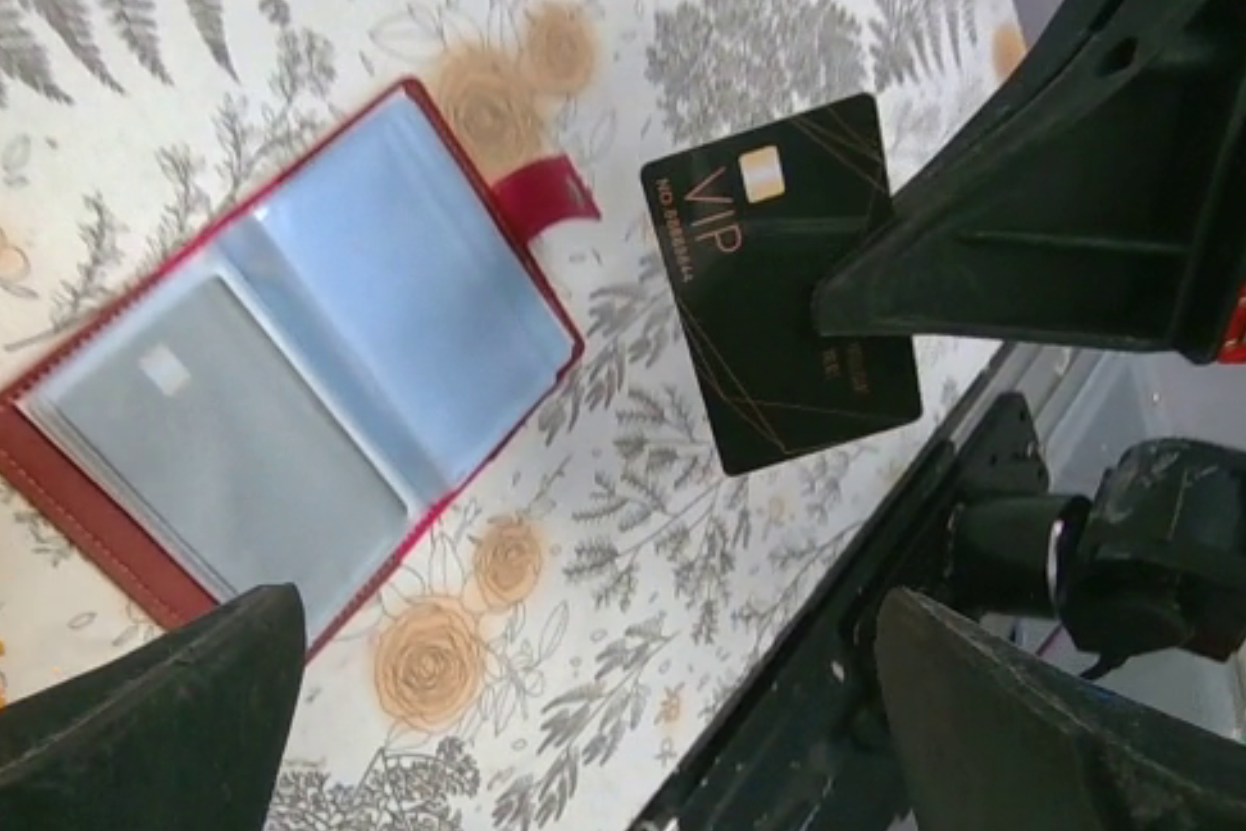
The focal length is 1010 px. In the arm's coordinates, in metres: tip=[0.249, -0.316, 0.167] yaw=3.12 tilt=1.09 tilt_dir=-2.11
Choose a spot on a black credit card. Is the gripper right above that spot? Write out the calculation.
Black credit card: pixel (760, 211)
Spot straight below the gripper: (200, 560)
Gap right in the image: about 0.080 m
Gap up in the image: about 0.081 m
Image right, in the arm's axes = (cos(yaw), sin(yaw)) = (cos(3.12), sin(3.12)) = (-1.000, 0.022)
Image up, in the arm's axes = (-sin(yaw), cos(yaw)) = (-0.022, -1.000)
Move = gap right * image right + gap up * image up = 0.080 * (-1.000, 0.022) + 0.081 * (-0.022, -1.000) = (-0.082, -0.079) m
Goal = tip + move = (0.249, -0.316) + (-0.082, -0.079) = (0.167, -0.395) m
Distance to move = sqrt((-0.082)^2 + (-0.079)^2) = 0.114 m
Lined up (within 0.02 m)? 0.114 >= 0.02, so no
